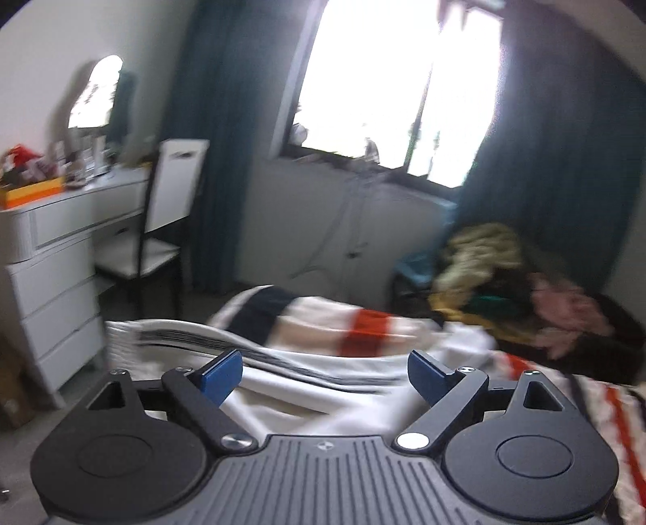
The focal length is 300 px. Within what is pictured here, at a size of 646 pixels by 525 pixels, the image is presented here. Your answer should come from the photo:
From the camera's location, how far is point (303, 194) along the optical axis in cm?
170.0

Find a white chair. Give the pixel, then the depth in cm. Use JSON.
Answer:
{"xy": [159, 222], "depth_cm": 108.7}

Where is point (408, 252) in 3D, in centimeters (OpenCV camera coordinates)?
(45.0, -17.4, 167.4)

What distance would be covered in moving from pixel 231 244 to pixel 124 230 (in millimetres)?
687

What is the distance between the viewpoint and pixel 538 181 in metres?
1.351

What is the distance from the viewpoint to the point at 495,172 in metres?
1.377

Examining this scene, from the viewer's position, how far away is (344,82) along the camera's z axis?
61.27 inches

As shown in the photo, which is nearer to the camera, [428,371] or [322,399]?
[428,371]

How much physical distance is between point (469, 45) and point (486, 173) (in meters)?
0.903

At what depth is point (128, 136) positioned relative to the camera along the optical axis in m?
1.360

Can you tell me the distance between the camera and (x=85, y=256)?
83.7cm

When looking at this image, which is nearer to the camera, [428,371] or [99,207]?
[428,371]

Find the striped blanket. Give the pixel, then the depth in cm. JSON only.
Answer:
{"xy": [363, 327], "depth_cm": 59.7}

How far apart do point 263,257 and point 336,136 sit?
88.1 centimetres

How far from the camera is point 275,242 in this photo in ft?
5.958

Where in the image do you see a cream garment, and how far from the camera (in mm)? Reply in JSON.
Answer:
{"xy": [282, 383], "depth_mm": 378}

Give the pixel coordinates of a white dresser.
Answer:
(60, 263)

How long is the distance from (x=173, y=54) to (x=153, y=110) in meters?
0.412

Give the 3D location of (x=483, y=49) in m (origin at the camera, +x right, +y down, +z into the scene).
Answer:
(0.964, -1.464, 1.267)

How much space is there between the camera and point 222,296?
1.846m

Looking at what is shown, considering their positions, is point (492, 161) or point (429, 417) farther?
point (492, 161)
